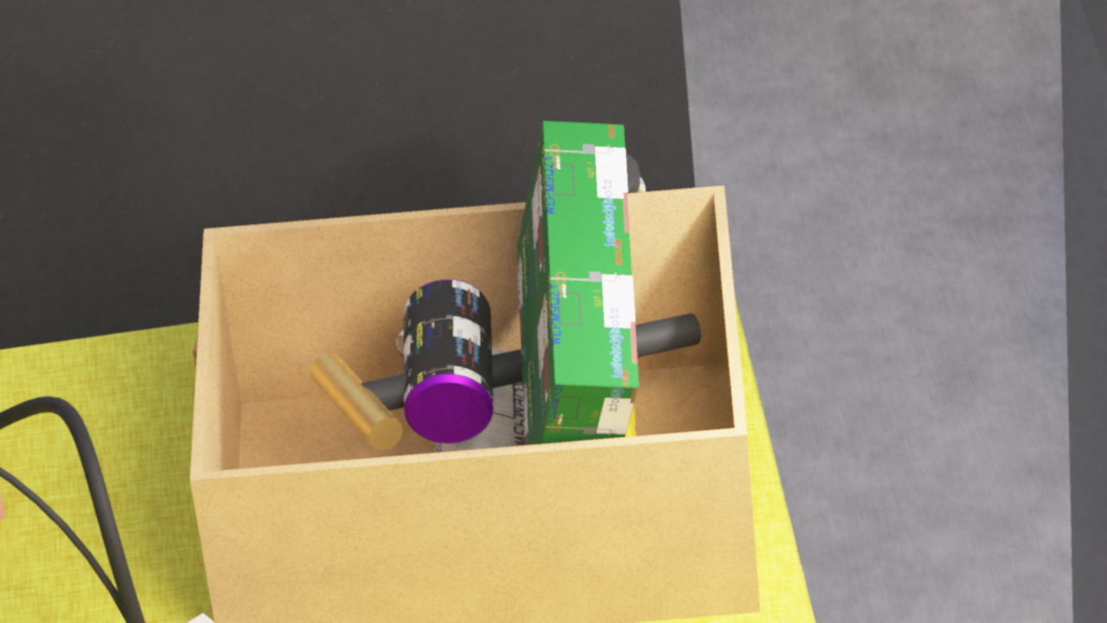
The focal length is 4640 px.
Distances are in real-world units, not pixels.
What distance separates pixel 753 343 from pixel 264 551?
1.781m

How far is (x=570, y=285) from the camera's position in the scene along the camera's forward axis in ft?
10.872

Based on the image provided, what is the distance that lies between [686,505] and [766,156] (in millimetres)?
2042

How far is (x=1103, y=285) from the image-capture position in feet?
11.967

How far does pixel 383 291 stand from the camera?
3.588 m

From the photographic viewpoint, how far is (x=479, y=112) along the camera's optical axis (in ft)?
13.204

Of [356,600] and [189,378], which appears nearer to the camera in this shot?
[356,600]

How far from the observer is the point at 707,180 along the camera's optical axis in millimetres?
5330

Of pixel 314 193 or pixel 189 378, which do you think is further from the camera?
pixel 314 193

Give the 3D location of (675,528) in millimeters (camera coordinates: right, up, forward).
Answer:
(89, -157, 3359)

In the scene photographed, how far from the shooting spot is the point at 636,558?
337.6 cm

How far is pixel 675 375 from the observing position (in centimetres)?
363.4

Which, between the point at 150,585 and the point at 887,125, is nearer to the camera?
the point at 150,585

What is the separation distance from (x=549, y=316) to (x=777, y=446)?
1.657 metres

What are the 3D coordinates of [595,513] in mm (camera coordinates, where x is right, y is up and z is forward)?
(30, -146, 3349)

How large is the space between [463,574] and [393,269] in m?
0.302

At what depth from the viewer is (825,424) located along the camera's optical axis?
195.55 inches

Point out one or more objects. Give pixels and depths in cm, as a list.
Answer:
- box [577,288]: 331.3 cm
